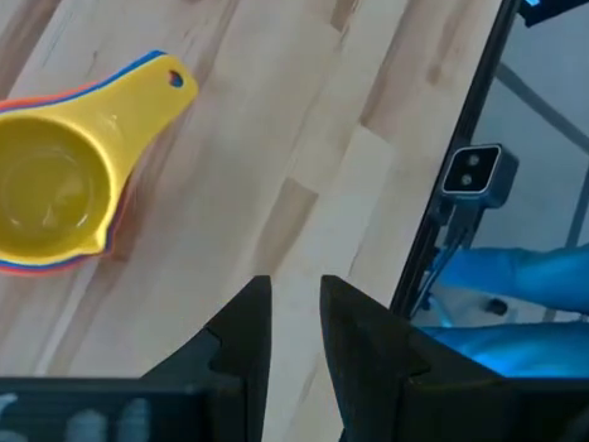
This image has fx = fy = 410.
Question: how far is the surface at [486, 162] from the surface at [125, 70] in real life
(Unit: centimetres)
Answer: Measured point to point, the surface at [125, 70] and the surface at [486, 162] are 28.0 centimetres apart.

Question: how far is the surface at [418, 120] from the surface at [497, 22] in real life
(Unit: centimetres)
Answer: Measured point to point, the surface at [497, 22] and the surface at [418, 120] are 14.3 centimetres apart.

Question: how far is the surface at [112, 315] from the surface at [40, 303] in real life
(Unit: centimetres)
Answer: Measured point to point, the surface at [40, 303] and the surface at [112, 315] are 4.3 centimetres apart.

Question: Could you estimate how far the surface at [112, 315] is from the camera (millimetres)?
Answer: The surface at [112, 315] appears at a camera distance of 254 millimetres.

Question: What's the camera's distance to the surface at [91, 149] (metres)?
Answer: Relative to the camera, the surface at [91, 149] sits at a depth of 0.198 metres.

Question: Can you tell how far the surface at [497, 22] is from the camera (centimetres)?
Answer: The camera is separated from the surface at [497, 22] by 40.8 centimetres.

